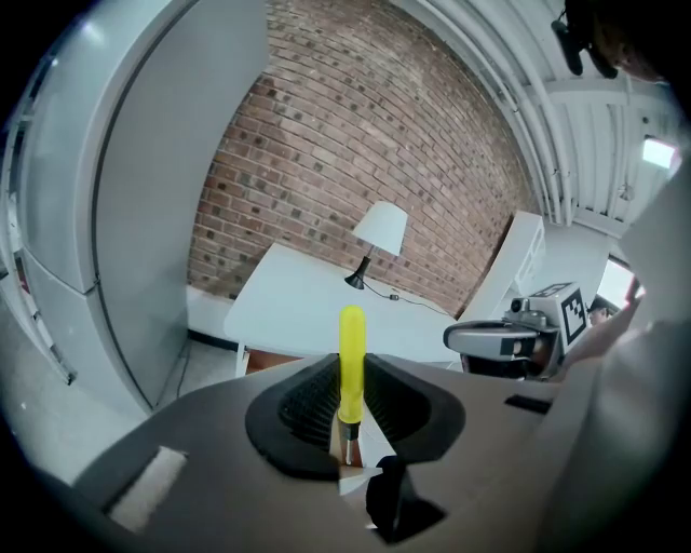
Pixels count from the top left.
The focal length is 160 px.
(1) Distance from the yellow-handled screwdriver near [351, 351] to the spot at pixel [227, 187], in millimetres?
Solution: Roughly 851 mm
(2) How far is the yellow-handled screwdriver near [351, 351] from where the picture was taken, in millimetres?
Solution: Roughly 102 mm
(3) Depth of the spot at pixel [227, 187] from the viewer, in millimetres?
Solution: Roughly 579 mm
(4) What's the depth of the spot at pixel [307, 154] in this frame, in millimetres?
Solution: Roughly 627 mm
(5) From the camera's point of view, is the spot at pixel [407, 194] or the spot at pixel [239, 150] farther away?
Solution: The spot at pixel [407, 194]
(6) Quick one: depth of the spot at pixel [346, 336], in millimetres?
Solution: Roughly 104 mm
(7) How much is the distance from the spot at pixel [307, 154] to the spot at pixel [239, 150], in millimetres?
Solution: Roughly 306 mm
